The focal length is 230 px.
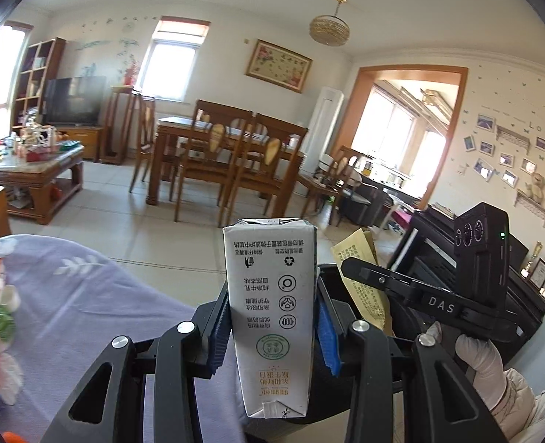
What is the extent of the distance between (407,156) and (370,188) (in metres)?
2.158

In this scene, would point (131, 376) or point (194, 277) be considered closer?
point (131, 376)

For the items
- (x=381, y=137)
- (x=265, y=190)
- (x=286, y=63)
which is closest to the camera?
(x=265, y=190)

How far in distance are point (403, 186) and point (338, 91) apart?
7.347ft

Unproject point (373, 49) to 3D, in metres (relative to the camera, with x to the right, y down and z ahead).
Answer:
(1.582, -2.743, 2.567)

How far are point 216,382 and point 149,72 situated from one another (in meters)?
3.820

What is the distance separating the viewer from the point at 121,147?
8.258ft

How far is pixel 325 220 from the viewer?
9.550 ft

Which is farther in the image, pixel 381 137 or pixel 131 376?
pixel 381 137

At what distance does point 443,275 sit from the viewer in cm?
116.7

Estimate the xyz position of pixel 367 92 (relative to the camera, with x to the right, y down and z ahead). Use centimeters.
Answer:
(159.8, -221.8, 317.6)

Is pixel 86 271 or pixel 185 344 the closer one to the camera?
pixel 185 344

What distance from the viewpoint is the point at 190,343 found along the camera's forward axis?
0.210 feet

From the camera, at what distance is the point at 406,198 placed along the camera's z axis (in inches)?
134.77

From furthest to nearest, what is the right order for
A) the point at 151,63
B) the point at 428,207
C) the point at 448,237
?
the point at 151,63
the point at 428,207
the point at 448,237

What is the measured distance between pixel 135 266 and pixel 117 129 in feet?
8.244

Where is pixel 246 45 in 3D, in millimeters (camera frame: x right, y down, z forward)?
(-405, -2700, 2681)

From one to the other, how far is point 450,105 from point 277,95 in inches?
119.34

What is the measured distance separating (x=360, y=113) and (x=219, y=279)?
3.488 metres

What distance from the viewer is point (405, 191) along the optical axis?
3.460 m

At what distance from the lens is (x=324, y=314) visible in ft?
0.270

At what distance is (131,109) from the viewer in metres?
2.385

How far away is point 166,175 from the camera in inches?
94.20
